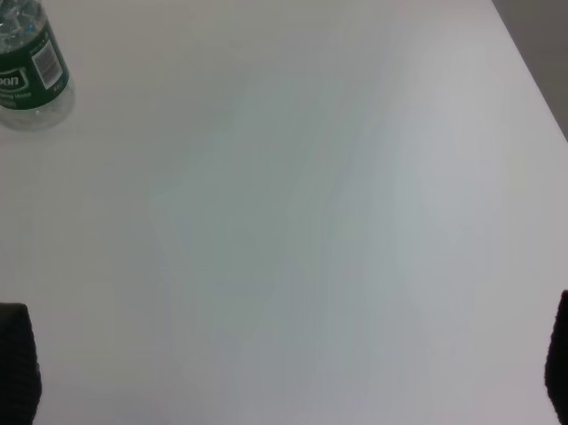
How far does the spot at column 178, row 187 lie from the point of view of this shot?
0.425 metres
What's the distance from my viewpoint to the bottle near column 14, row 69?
0.410 metres
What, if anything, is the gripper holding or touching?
The gripper isn't holding or touching anything.
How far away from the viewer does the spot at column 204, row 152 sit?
0.445 metres
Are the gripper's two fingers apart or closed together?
Apart
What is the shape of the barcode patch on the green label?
Rectangular
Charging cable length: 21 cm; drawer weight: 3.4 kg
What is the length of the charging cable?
21 cm
